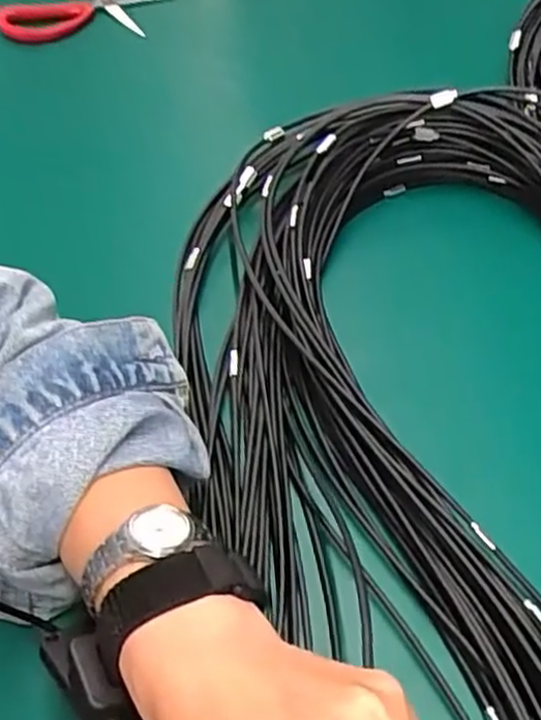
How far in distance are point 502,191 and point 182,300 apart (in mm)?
237

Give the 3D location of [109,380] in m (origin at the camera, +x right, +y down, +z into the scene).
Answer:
(-0.073, 0.010, 0.342)

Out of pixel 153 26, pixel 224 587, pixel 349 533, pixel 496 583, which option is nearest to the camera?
pixel 224 587

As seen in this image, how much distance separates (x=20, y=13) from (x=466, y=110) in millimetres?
378

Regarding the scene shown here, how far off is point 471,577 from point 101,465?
179mm

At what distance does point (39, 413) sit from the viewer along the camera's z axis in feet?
1.03

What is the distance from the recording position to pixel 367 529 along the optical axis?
0.37 meters

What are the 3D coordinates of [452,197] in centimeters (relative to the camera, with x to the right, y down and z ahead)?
(13.0, -11.5, 52.6)

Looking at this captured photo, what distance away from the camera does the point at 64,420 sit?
31.5cm

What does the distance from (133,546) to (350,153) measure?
12.38 inches

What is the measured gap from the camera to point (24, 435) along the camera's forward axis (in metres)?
0.31

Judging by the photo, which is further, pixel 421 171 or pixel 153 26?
pixel 153 26

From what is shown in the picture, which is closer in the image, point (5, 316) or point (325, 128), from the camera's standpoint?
point (5, 316)

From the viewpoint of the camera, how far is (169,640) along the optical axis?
9.85 inches

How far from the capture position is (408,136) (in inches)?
19.88

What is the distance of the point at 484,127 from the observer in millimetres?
504

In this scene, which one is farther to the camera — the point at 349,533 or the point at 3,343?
the point at 349,533

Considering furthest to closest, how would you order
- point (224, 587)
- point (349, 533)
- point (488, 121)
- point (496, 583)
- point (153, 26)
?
point (153, 26) → point (488, 121) → point (349, 533) → point (496, 583) → point (224, 587)

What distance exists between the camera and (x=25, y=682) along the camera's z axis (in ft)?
1.13

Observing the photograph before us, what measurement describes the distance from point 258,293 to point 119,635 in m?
0.23

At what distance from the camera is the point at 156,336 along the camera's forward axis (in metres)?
0.39

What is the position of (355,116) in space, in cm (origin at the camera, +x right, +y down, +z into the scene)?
(5.6, -15.8, 49.2)

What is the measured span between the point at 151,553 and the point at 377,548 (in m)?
0.14
